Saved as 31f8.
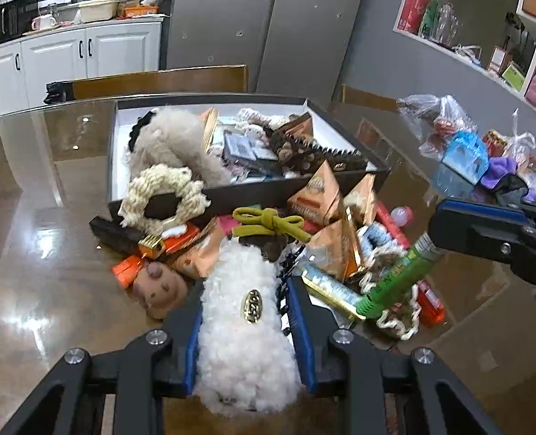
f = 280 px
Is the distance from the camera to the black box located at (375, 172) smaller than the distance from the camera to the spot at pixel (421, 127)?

yes

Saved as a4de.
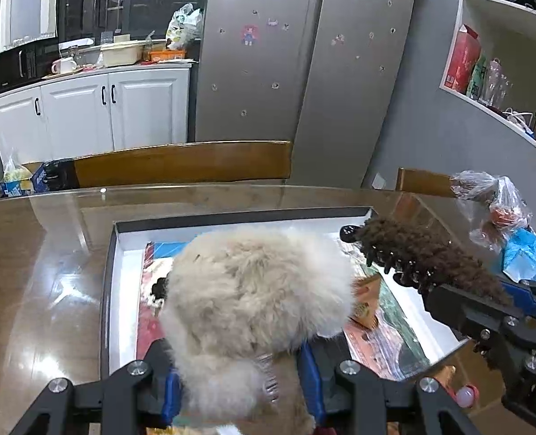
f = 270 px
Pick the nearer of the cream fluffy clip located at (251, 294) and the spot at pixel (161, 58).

the cream fluffy clip located at (251, 294)

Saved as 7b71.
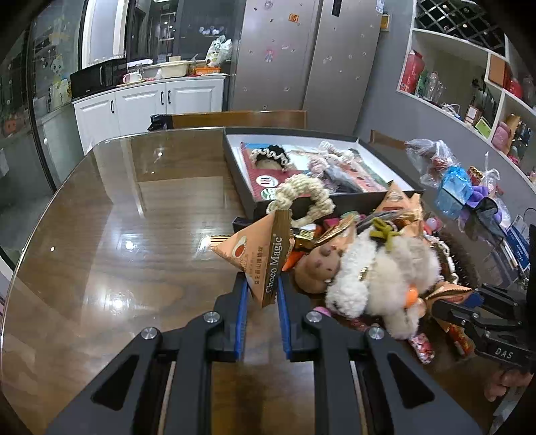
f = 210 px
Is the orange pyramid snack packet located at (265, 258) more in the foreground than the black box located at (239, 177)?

yes

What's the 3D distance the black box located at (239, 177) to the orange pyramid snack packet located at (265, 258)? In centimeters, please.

15.3 cm

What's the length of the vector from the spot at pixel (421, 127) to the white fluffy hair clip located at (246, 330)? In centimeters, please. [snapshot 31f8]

77.6 cm

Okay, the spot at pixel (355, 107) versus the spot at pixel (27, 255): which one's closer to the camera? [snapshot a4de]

the spot at pixel (27, 255)

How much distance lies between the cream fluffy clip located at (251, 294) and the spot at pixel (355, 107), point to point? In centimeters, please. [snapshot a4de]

128.8 cm

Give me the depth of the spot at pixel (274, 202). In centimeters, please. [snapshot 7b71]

18.3 cm

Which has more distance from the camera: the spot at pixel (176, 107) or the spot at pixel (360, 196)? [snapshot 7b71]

the spot at pixel (176, 107)

